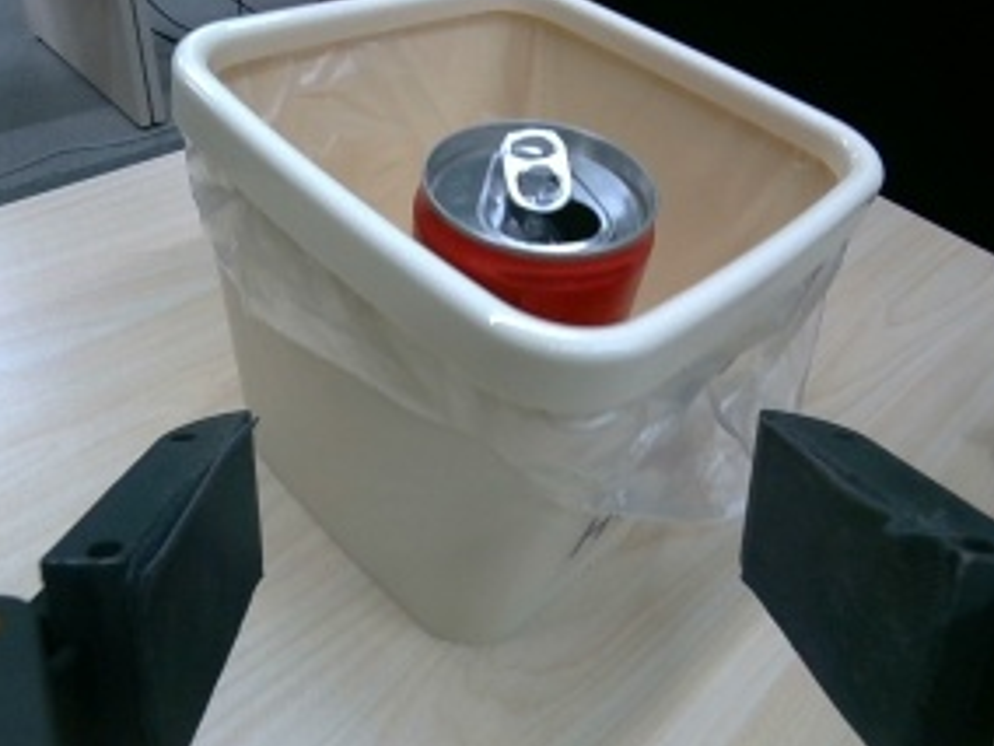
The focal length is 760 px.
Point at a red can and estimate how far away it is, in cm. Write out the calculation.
Position in the image: (533, 204)
Opposite edges: (423, 172), (650, 255)
Size in the image = √((650 - 423)² + (255 - 172)²) = 242 px
Physical size ≈ 5.4 cm
Distance from the camera = focal length × physical size / size in the image = 760 × 5.4 / 242 = 17.0 cm
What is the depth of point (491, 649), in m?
0.261
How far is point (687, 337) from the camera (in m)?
0.159
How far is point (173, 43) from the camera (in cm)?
178.9
